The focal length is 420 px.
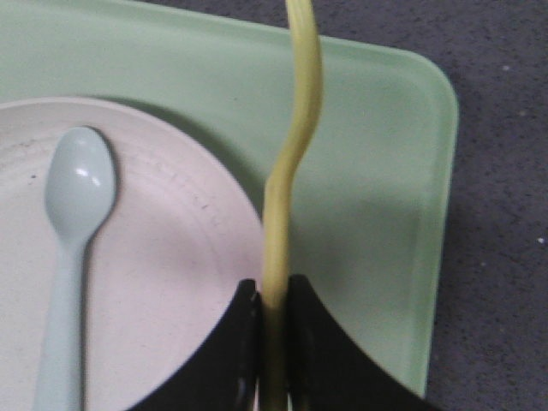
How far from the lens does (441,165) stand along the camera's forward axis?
0.751ft

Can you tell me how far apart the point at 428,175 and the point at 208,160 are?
0.121 metres

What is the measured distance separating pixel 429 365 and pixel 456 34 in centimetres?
18.5

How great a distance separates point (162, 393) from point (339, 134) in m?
0.185

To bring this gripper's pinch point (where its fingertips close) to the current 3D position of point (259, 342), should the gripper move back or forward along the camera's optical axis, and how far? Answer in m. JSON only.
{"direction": "back", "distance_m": 0.036}

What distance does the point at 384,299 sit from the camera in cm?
22.5

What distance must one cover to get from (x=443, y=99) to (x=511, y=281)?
0.351ft

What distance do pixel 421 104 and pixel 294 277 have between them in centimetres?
16.0

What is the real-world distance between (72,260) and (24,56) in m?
0.106

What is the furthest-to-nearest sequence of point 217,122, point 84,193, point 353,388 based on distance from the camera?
point 217,122 > point 84,193 > point 353,388

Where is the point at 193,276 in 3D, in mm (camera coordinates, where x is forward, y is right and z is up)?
(214, -40, -41)

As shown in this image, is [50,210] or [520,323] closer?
[50,210]

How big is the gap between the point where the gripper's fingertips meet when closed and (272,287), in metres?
0.016

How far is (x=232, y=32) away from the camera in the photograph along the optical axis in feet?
0.735

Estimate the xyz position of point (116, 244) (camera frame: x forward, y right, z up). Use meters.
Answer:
(0.207, -0.076, -0.024)

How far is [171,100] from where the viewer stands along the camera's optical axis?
0.726 ft

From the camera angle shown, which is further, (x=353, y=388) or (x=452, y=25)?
(x=452, y=25)

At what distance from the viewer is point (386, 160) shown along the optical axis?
23.1 centimetres

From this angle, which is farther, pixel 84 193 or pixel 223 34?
pixel 223 34

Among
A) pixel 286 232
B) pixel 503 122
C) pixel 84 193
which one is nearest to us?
pixel 286 232

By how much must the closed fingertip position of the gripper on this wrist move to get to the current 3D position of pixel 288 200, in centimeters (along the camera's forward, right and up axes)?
(-0.9, 0.1, 3.1)

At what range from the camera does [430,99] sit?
0.764 ft

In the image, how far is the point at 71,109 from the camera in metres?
0.196

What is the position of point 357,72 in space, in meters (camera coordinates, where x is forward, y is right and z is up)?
(0.233, 0.047, 0.068)

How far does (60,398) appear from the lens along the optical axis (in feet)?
0.636

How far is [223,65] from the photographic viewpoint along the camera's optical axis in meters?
0.226

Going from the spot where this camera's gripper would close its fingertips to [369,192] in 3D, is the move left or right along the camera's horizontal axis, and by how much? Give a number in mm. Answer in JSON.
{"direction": "right", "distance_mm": 50}
